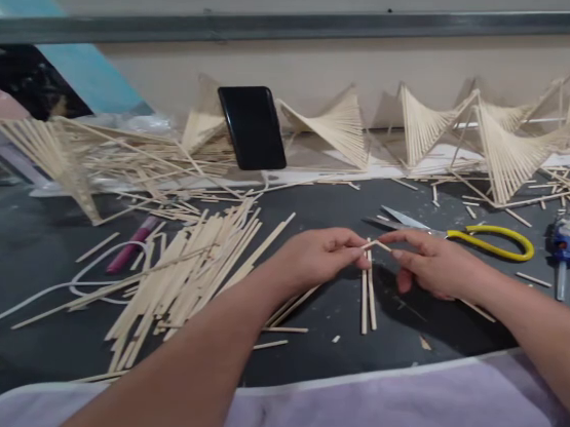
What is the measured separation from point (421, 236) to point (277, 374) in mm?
211

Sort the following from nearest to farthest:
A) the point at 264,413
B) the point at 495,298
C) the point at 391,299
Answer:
the point at 495,298 → the point at 264,413 → the point at 391,299

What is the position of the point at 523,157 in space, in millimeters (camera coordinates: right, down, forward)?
(329, -109, 383)

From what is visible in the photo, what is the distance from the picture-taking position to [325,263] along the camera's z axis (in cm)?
30.7

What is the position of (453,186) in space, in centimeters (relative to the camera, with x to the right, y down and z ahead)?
(26.9, -6.0, 48.3)

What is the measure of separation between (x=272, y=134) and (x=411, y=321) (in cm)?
42.0

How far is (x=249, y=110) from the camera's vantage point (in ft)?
1.796

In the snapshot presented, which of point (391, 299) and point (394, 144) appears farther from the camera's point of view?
point (394, 144)

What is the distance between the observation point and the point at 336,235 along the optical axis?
33.4cm

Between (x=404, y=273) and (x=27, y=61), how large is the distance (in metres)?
2.813

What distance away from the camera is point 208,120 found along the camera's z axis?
634 mm

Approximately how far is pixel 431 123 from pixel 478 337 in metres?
0.448

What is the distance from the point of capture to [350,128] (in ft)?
1.819

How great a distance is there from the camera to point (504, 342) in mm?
254

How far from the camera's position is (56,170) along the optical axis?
573 mm

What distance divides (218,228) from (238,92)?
269 millimetres

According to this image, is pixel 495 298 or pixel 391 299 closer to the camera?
pixel 495 298

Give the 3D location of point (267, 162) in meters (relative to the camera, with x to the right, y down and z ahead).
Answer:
(-0.021, -0.108, 0.574)

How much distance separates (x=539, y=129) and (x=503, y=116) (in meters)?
0.180

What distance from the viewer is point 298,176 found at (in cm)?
59.7

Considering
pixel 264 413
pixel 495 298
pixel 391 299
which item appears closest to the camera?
pixel 495 298

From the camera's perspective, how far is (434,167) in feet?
1.739
